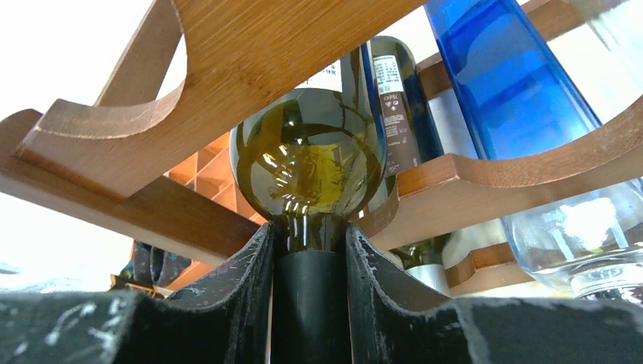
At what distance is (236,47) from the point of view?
0.257 feet

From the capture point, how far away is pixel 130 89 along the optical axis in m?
0.161

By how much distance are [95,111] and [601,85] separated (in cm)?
33.7

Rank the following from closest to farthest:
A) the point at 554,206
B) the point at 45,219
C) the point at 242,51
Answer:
the point at 242,51, the point at 554,206, the point at 45,219

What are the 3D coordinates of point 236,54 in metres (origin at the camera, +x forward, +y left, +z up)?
(0.080, 0.021, 0.032)

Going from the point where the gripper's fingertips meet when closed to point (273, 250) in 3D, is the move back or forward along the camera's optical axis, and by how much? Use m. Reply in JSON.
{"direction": "back", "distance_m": 0.032}

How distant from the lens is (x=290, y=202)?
0.392ft

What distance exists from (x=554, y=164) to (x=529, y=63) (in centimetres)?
10.7

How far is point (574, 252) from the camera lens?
0.501 ft

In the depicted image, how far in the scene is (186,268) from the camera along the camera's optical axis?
41.5 cm

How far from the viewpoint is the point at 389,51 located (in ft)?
1.004

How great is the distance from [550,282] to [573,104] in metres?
0.097

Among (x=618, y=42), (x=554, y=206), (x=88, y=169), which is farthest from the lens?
(x=618, y=42)

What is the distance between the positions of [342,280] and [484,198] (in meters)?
0.084

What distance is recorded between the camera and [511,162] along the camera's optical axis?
13.6cm

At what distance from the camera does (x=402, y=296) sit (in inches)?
2.80

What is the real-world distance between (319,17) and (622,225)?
0.159 metres

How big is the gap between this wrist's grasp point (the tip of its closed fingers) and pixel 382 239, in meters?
0.039

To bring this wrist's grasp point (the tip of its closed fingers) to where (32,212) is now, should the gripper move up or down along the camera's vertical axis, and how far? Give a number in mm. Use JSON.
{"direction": "down", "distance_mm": 33}

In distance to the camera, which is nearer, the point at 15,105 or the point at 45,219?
the point at 15,105

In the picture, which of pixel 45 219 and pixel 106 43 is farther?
pixel 45 219

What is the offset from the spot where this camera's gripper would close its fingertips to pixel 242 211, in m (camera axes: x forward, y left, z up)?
(0.317, 0.109, -0.018)

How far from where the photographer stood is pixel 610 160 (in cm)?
11.6

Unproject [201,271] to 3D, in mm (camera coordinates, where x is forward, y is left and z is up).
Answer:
(417, 154, -111)

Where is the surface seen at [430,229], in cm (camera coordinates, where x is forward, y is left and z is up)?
(15.6, -5.2, -2.2)
